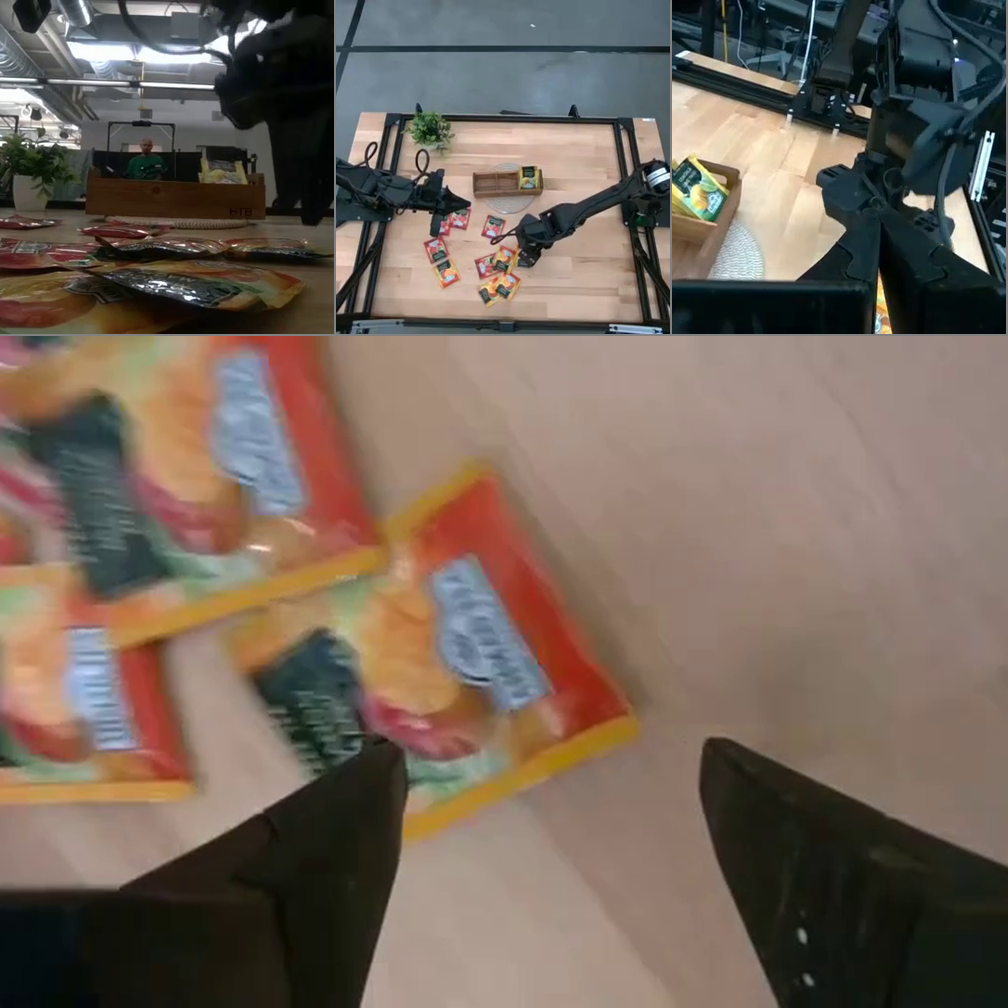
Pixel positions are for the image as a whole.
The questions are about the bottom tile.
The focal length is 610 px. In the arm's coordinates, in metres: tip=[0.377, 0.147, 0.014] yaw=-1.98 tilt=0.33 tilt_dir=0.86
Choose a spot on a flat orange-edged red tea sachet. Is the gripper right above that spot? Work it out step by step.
Flat orange-edged red tea sachet: pixel (439, 673)
Spot straight below the gripper: (586, 730)
Offset right in the image ≈ -0.032 m
Offset up in the image ≈ 0.010 m
Image right, in the arm's axes = (cos(yaw), sin(yaw)) = (cos(-1.98), sin(-1.98)) = (-0.398, -0.917)
Image up, in the arm's axes = (-sin(yaw), cos(yaw)) = (0.917, -0.398)
Move = offset right × image right + offset up × image up = -0.032 × (-0.398, -0.917) + 0.010 × (0.917, -0.398) = (0.022, 0.025) m
New position = tip + move = (0.377, 0.147) + (0.022, 0.025) = (0.399, 0.172) m
Length of the move = √(0.022² + 0.025²) = 0.033 m
Lined up (within 0.02 m)? 0.033 ≥ 0.02, so no
